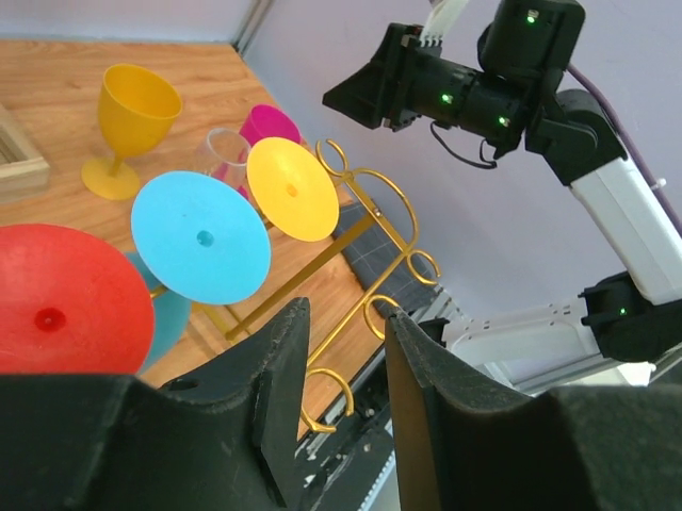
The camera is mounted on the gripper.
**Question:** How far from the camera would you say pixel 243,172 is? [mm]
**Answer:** 510

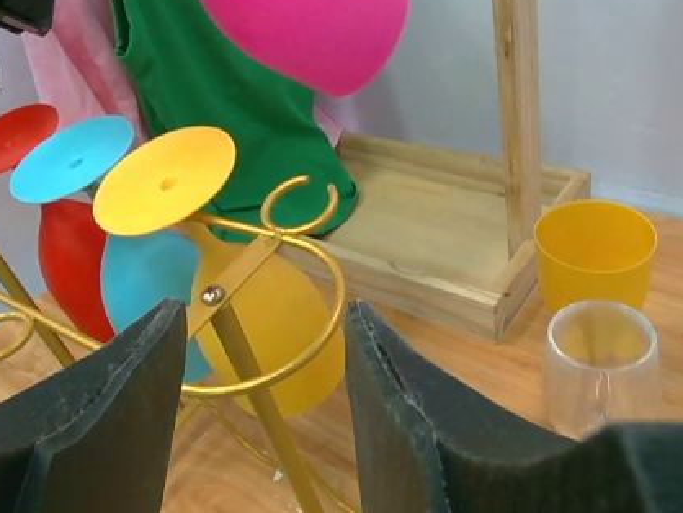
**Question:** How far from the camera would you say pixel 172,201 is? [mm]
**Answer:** 285

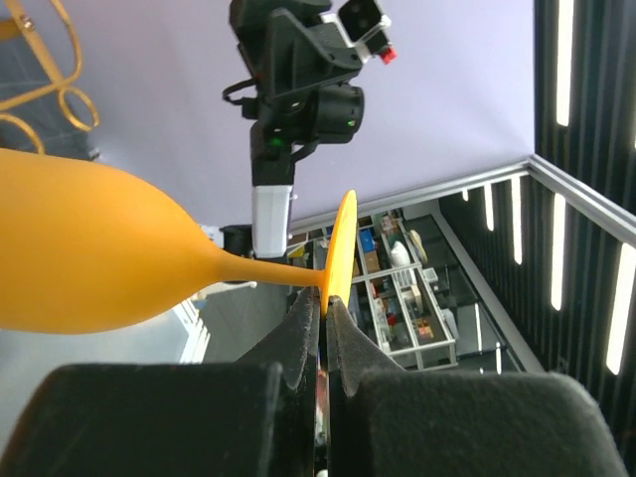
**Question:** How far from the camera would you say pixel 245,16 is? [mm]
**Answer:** 329

